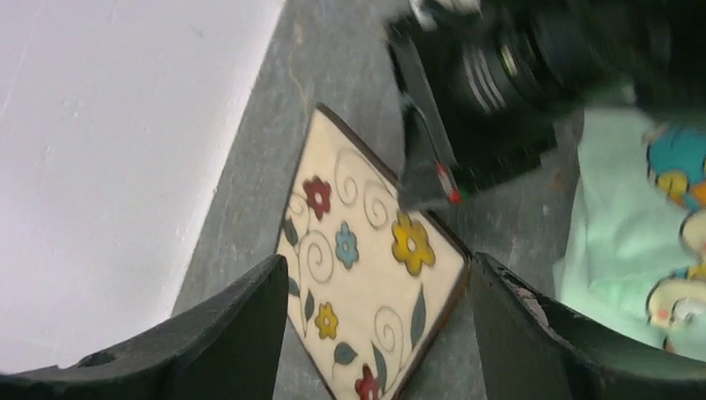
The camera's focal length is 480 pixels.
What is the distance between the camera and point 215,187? approx. 65.0 centimeters
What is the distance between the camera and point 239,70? approx. 65.8 centimeters
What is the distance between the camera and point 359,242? approx. 39.7 centimeters
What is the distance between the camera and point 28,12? approx. 50.5 centimeters
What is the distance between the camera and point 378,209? approx. 37.0 centimeters
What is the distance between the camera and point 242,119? approx. 64.8 centimeters
